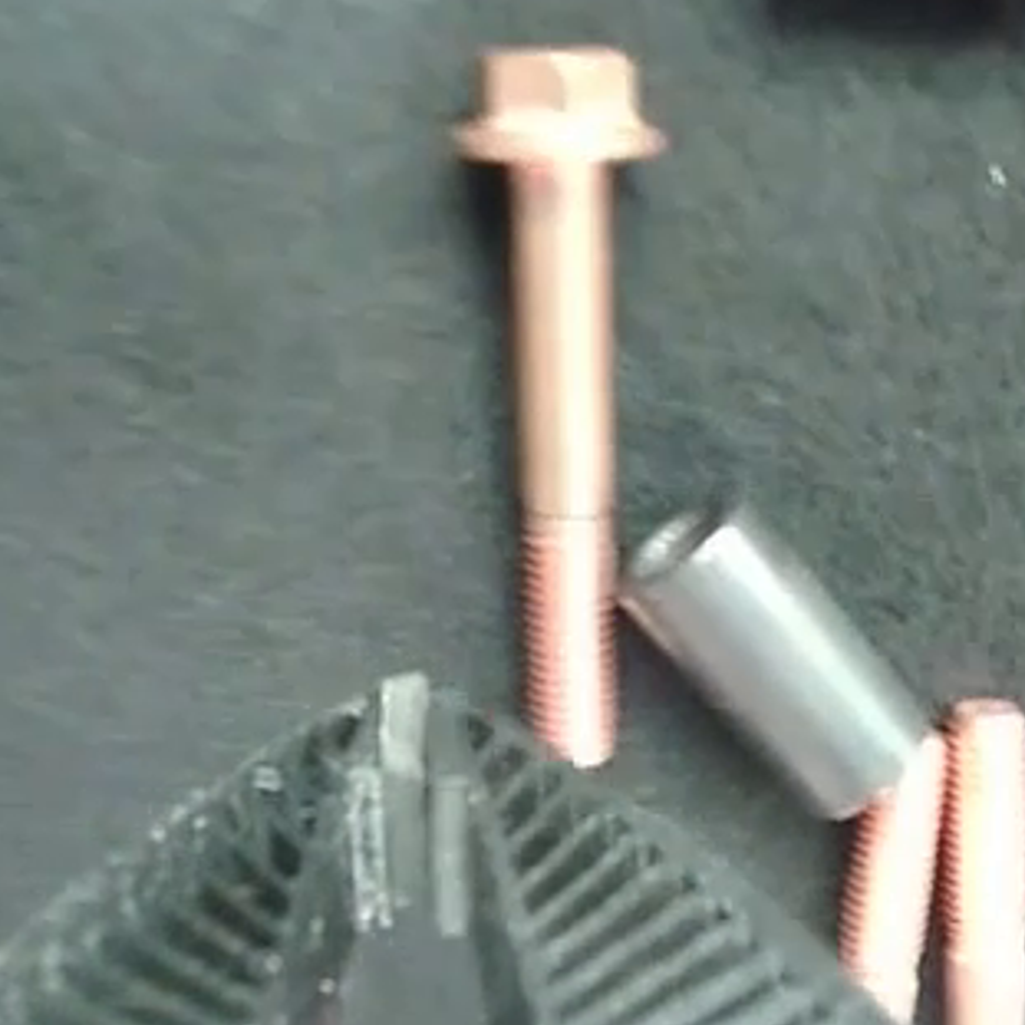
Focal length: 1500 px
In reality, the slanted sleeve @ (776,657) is 0.017 m wide.
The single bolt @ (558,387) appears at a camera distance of 0.148 m.
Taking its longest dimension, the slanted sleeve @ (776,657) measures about 0.036 m.
